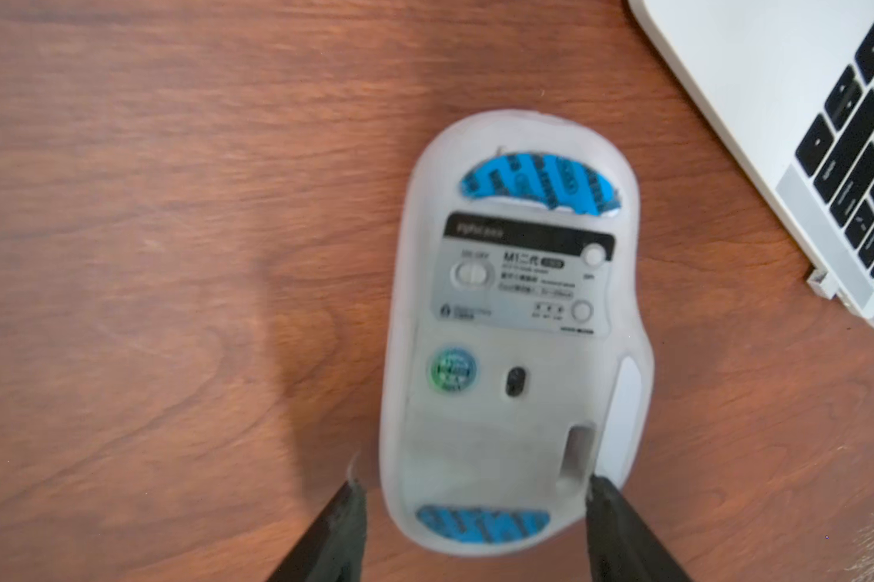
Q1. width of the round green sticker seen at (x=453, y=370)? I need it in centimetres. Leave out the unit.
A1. 1

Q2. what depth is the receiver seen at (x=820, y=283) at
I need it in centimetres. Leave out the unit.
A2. 19

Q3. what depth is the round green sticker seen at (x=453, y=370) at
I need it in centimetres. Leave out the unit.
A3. 9

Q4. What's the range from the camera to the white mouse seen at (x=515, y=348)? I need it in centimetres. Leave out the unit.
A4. 9

